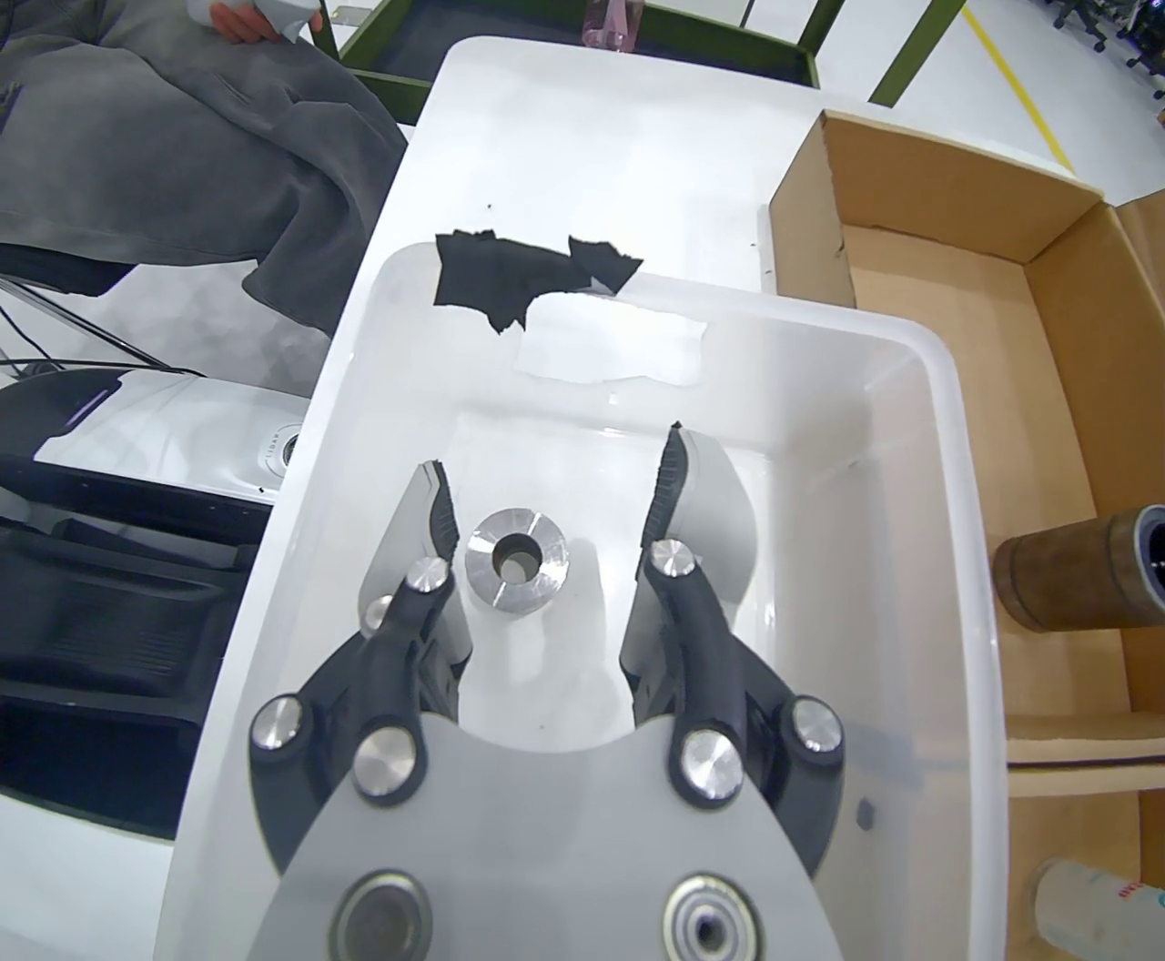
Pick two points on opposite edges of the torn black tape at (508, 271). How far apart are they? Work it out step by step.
True size ≈ 6.2 cm
Opposite edges: (439, 277), (616, 293)
Size in pixels = √((616 − 439)² + (293 − 277)²) = 178 px
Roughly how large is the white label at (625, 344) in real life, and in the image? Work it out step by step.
True size ≈ 7.1 cm
Opposite edges: (522, 332), (700, 353)
Size in pixels = √((700 − 522)² + (353 − 332)²) = 179 px
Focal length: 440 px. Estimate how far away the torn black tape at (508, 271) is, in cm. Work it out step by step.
Depth = focal length × true size ÷ size in pixels = 440 × 6.2 ÷ 178 = 15.3 cm
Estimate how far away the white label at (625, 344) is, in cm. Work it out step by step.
Depth = focal length × true size ÷ size in pixels = 440 × 7.1 ÷ 179 = 17.5 cm
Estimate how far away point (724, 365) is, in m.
0.17
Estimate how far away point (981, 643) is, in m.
0.11
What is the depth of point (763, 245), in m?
0.29
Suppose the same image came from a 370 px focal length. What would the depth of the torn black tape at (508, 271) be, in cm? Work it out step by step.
Depth = focal length × true size ÷ size in pixels = 370 × 6.2 ÷ 178 = 12.9 cm
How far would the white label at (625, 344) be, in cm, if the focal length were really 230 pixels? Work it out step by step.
Depth = focal length × true size ÷ size in pixels = 230 × 7.1 ÷ 179 = 9.1 cm
